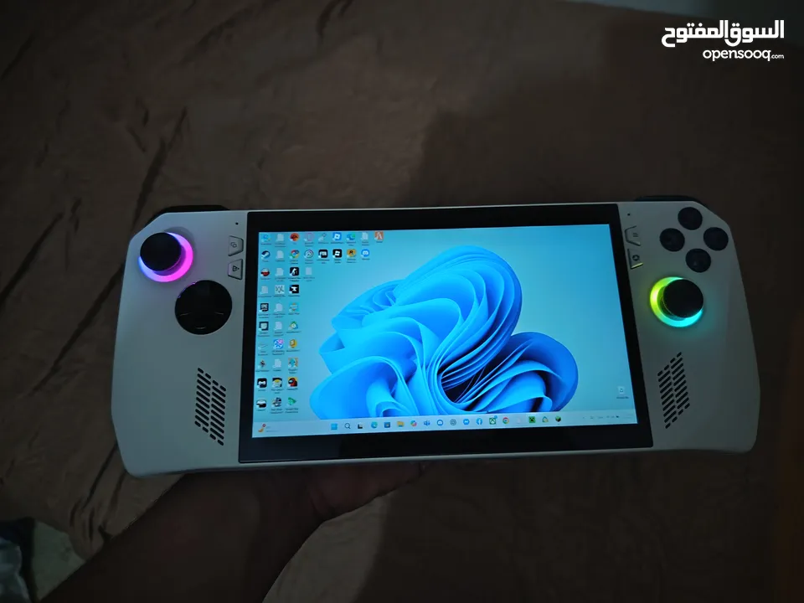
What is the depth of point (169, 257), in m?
0.236
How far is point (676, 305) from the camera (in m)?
0.238
